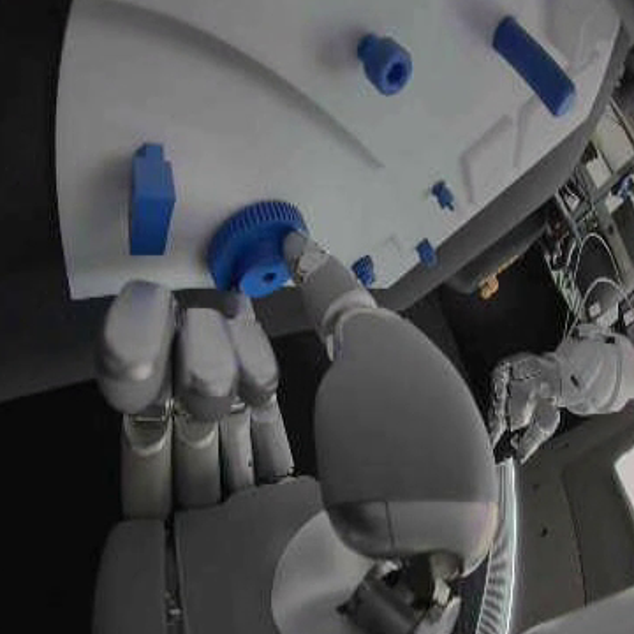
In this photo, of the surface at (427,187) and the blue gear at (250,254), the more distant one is the surface at (427,187).
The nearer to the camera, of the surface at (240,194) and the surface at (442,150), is the surface at (240,194).
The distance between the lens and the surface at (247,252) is 12.0 centimeters.
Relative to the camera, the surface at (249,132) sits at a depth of 8.3 centimeters.
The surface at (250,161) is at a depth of 9.5 centimeters.
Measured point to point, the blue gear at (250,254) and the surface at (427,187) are 15.0 centimeters apart.
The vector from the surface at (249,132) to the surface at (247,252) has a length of 5.0 centimeters.
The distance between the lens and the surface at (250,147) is 8.9 centimeters.
